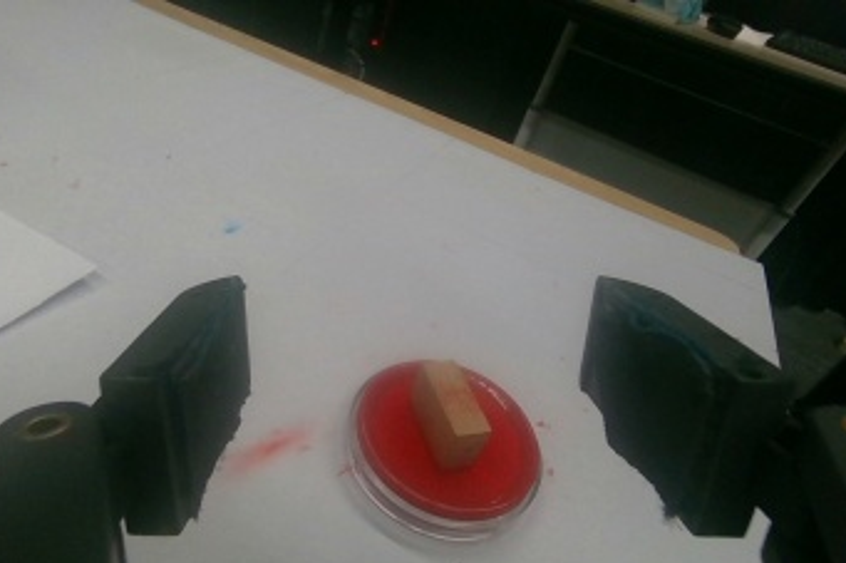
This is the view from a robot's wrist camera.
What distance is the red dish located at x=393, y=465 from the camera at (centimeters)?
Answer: 19.8 cm.
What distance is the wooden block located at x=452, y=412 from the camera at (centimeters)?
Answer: 19.5 cm.
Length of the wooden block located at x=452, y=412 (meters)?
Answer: 0.041 m.
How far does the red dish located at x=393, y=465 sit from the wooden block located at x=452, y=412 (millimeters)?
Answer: 29 mm.
